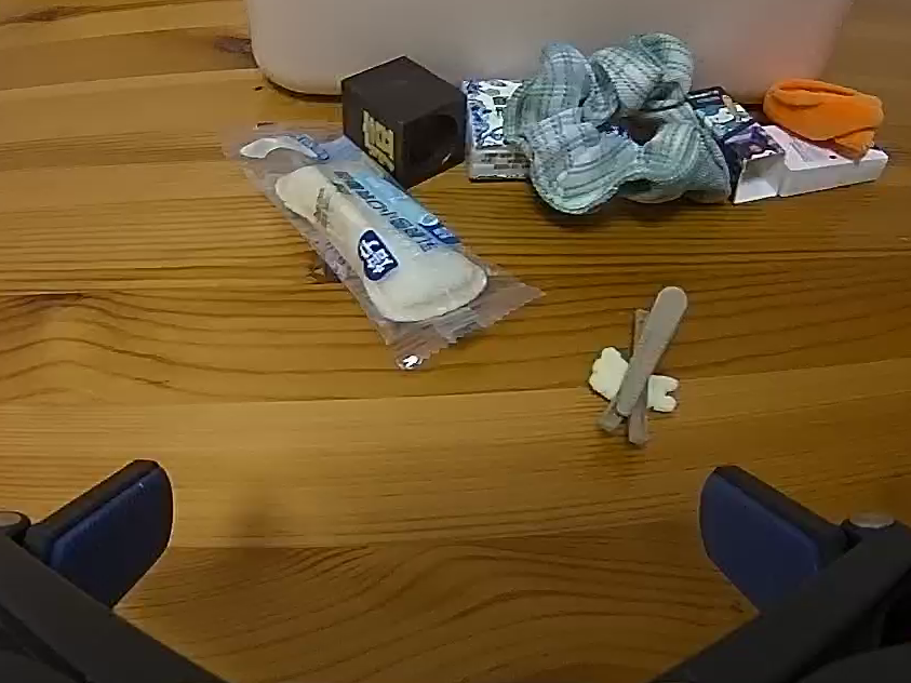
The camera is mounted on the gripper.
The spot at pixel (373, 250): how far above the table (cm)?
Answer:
2.4 centimeters.
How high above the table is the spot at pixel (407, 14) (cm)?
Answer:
5.1 centimeters.
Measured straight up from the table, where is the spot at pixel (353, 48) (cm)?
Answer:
3.4 centimeters.
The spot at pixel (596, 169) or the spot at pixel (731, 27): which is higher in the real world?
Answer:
The spot at pixel (731, 27).
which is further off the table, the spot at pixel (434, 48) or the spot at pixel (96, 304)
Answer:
The spot at pixel (434, 48).
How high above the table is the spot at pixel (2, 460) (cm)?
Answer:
0.0 centimeters.
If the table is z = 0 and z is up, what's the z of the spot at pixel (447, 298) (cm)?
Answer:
1.6 centimeters.
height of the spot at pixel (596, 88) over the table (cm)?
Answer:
3.9 centimeters.
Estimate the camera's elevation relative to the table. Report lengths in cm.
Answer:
19.4 centimeters.
